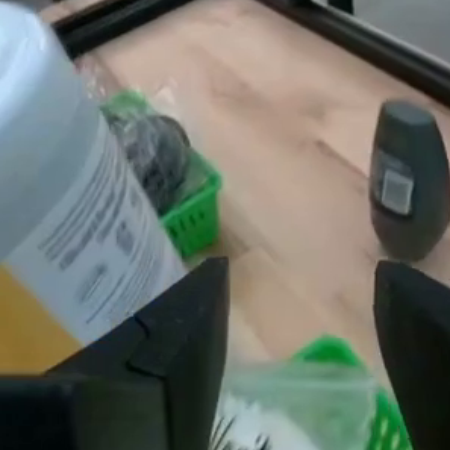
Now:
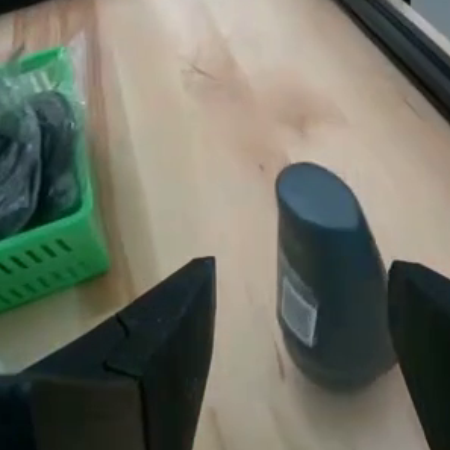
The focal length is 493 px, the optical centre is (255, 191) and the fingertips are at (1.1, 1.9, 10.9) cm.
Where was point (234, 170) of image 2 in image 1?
[281, 154]
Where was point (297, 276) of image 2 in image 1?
[399, 163]
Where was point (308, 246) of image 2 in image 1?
[406, 138]
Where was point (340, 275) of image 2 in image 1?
[426, 153]
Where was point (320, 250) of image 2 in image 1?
[413, 140]
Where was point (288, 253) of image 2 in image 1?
[392, 151]
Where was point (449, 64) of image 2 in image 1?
[414, 54]
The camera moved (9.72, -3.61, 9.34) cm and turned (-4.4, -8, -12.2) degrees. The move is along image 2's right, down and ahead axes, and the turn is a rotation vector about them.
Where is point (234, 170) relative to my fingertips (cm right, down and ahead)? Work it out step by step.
Same point in image 1: (281, 154)
Lens distortion: small
Corrected for the turn = (281, 154) rotated by (4.4, 8, 12.2) degrees = (363, 129)
Parallax in x = 363 − 234 = 129 px
Pixels from centre = 363 − 255 = 108 px
Depth = (focal length × move right − pixels from centre × move ahead) ÷ parallax = (493 × 9.72 − 108 × 9.34) ÷ 129 = (4791.96 − 1008.72) ÷ 129 = 3783.24 ÷ 129 = 29.3 cm
Right of the camera = (x − centre x) × depth ÷ focal length = (234 − 255) × 29.3 ÷ 493 = -1.2 cm
Down from the camera = (y − centre y) × depth ÷ focal length = (170 − 191) × 29.3 ÷ 493 = -1.2 cm
Offset = (right, down, depth) − fingertips = (-1.2, -1.2, 29.3) − (1.1, 1.9, 10.9) = (-2.3, -3.1, 18.4) cm
Between the fingers? no
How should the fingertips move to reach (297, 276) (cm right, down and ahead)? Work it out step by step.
Same point in image 1: (399, 163)
Lens distortion: small
Corrected for the turn = (399, 163) rotated by (4.4, 8, 12.2) degrees = (485, 163)
Parallax in x = 485 − 297 = 188 px
Pixels from centre = 485 − 255 = 230 px
Depth = (focal length × move right − pixels from centre × move ahead) ÷ parallax = (493 × 9.72 − 230 × 9.34) ÷ 188 = (4791.96 − 2148.2) ÷ 188 = 2643.76 ÷ 188 = 14.1 cm
Right of the camera = (x − centre x) × depth ÷ focal length = (297 − 255) × 14.1 ÷ 493 = 1.2 cm
Down from the camera = (y − centre y) × depth ÷ focal length = (276 − 191) × 14.1 ÷ 493 = 2.4 cm
Offset = (right, down, depth) − fingertips = (1.2, 2.4, 14.1) − (1.1, 1.9, 10.9) = (0.1, 0.5, 3.2) cm
Between the fingers? no
